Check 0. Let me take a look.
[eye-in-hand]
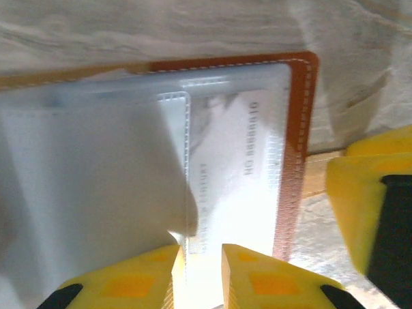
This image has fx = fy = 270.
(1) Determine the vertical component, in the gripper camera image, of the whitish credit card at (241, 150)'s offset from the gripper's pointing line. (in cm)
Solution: Up 3.4 centimeters
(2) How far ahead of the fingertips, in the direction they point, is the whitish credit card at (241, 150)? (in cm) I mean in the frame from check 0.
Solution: 1.5 centimeters
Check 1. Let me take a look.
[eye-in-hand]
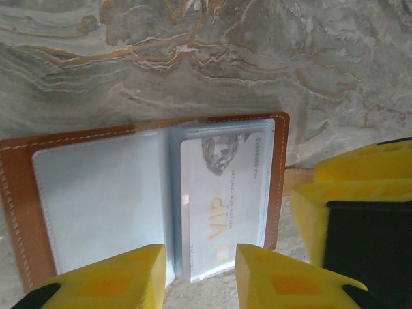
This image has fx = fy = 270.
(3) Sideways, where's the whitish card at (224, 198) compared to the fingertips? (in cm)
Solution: Right 1.4 centimeters
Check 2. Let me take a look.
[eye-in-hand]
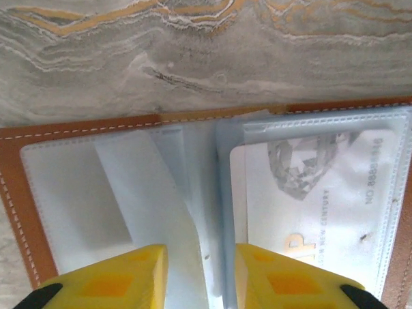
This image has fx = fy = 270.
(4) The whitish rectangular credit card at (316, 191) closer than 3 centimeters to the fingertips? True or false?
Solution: False
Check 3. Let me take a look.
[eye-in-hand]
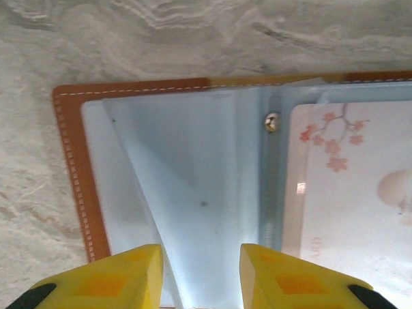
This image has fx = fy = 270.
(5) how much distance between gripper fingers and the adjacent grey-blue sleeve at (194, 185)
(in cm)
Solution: 2.7 centimeters
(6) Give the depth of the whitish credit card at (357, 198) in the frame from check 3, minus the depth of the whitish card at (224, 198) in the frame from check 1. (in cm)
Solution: -7.1 centimeters
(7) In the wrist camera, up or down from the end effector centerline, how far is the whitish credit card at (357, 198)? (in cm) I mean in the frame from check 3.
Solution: Up 2.1 centimeters
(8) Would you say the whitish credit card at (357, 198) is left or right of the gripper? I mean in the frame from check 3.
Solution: Right
